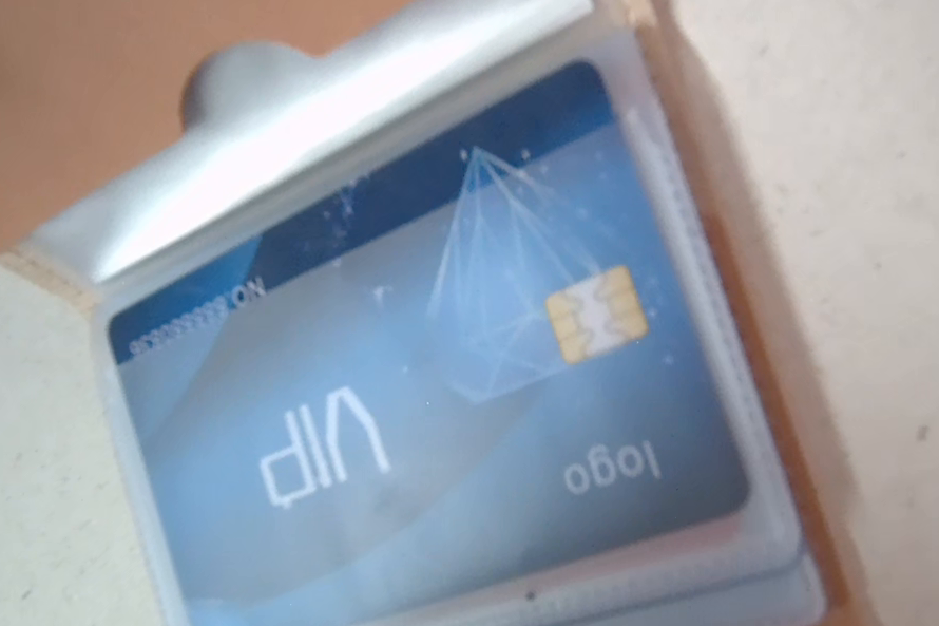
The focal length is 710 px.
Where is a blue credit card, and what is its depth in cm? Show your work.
Position in the image: (424, 408)
Endpoints: (343, 188), (481, 588)
Size in the image = √((481 − 343)² + (588 − 188)²) = 423 px
Actual size ≈ 5.5 cm
Depth = focal length × actual size / size in the image = 710 × 5.5 / 423 = 9.2 cm
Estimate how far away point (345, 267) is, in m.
0.100
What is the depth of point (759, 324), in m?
0.091
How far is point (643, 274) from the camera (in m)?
0.085
